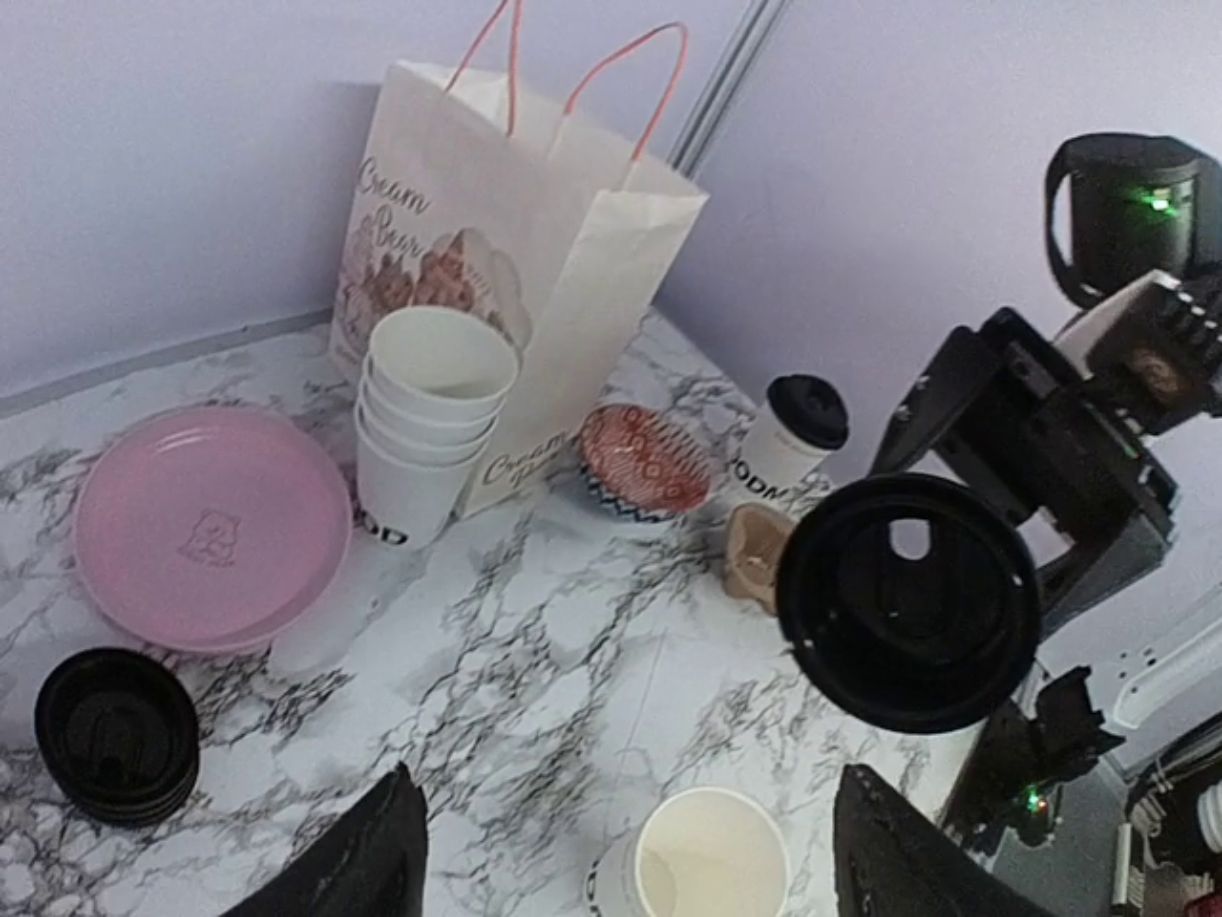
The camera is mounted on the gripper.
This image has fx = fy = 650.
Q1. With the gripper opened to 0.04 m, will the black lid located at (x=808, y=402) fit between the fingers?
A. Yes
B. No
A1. B

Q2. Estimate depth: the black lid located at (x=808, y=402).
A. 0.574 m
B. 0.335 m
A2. A

